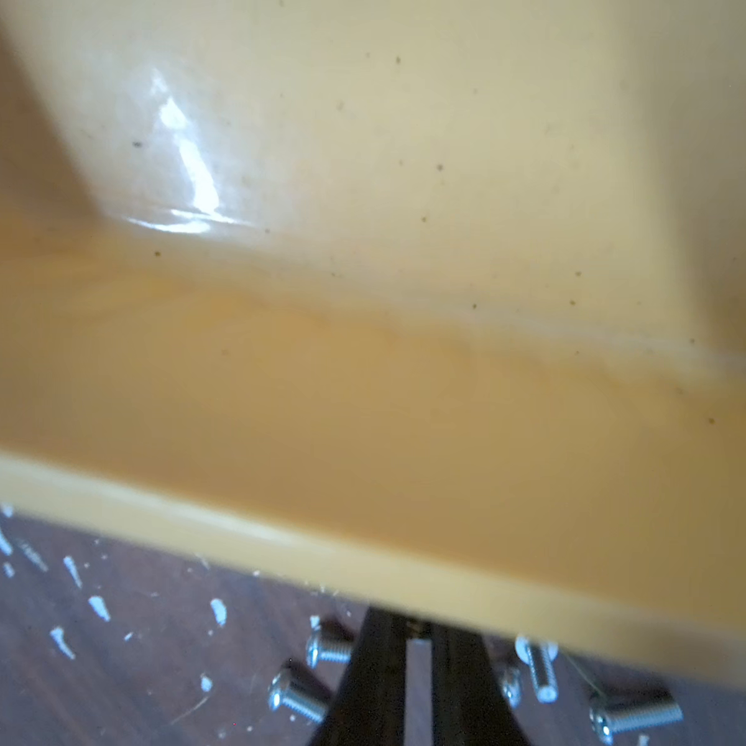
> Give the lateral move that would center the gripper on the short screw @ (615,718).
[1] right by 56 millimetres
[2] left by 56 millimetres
1
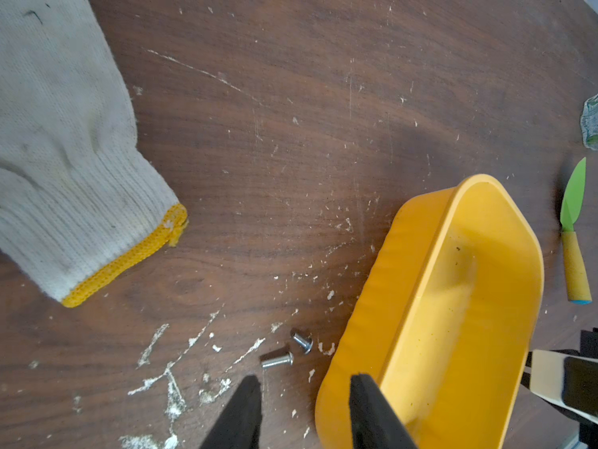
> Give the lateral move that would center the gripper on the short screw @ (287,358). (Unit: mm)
Left by 11 millimetres.
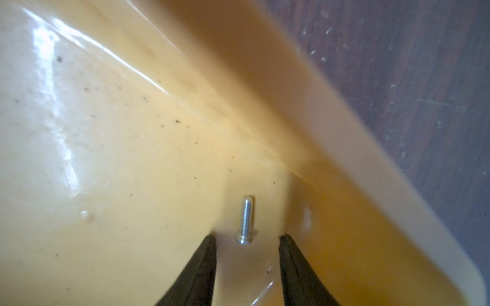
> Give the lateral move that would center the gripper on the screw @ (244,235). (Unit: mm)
Left by 1 millimetre.
